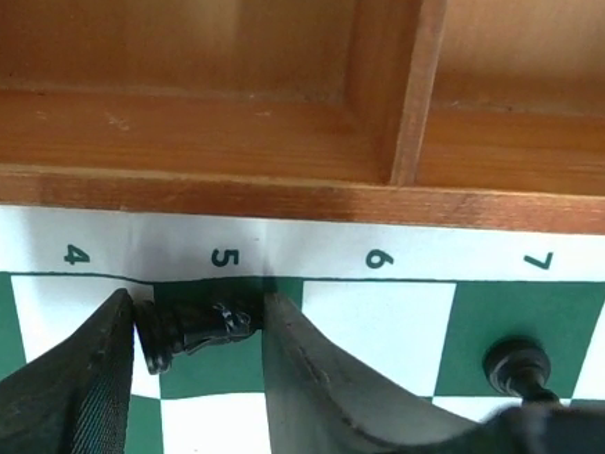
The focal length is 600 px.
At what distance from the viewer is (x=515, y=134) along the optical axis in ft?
0.39

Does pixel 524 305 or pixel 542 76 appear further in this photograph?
pixel 524 305

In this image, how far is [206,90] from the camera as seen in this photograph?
0.12 meters

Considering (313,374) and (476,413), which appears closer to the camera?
(313,374)

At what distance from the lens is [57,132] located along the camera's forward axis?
9.7 cm

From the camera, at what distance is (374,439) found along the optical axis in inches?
2.46

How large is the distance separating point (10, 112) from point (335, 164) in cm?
6.0

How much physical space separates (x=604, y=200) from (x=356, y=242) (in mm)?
62

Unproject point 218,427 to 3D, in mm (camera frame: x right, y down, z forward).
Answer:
(-24, 57, 168)

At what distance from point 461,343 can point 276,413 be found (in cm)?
6.6

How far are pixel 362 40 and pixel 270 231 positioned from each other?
50mm

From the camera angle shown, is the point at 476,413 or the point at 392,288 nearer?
the point at 392,288

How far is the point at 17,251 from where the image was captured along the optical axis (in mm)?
138

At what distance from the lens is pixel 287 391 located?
0.321ft

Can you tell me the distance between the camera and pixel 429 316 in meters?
0.16

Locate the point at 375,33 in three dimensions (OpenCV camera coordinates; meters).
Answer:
(0.012, -0.032, 0.103)

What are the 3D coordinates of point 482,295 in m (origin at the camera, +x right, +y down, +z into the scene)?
(0.043, 0.017, 0.157)

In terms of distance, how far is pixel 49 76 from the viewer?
0.12m

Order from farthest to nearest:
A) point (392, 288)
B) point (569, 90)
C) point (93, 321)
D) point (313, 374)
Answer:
point (392, 288) > point (569, 90) > point (93, 321) > point (313, 374)

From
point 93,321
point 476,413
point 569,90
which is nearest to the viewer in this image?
point 93,321

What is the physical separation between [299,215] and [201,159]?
0.057 feet

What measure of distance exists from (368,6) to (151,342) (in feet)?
0.29

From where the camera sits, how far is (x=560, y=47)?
128 millimetres
